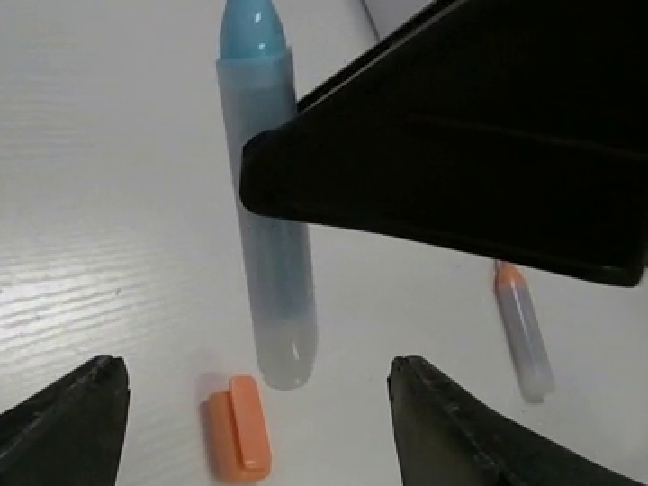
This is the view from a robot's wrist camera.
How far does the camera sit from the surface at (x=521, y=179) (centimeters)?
13.5 cm.

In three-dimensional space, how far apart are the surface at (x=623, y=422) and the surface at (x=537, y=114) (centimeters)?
45.7 cm.

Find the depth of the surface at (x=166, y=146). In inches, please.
14.0 in.

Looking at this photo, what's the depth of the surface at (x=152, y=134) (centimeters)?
35.5 cm.

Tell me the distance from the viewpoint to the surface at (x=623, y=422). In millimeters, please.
521 mm.

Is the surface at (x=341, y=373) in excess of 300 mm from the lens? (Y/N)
Y.

